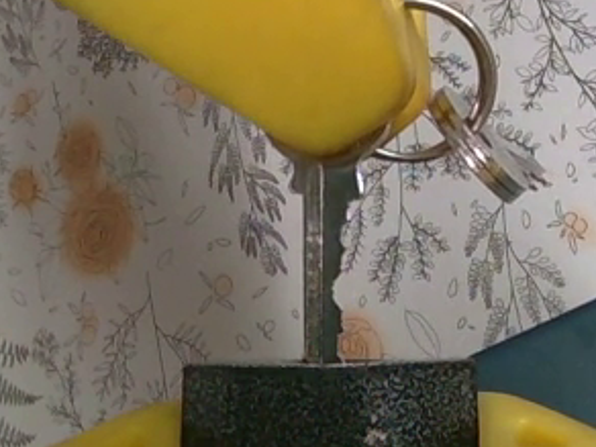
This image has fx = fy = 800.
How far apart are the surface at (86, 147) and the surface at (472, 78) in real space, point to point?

19.5 cm

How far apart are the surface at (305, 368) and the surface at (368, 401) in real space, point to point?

0.7 cm

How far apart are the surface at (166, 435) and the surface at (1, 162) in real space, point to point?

36.9 cm

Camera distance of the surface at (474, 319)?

29.3 cm

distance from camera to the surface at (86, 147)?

39.3 cm

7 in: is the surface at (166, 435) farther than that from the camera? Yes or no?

no

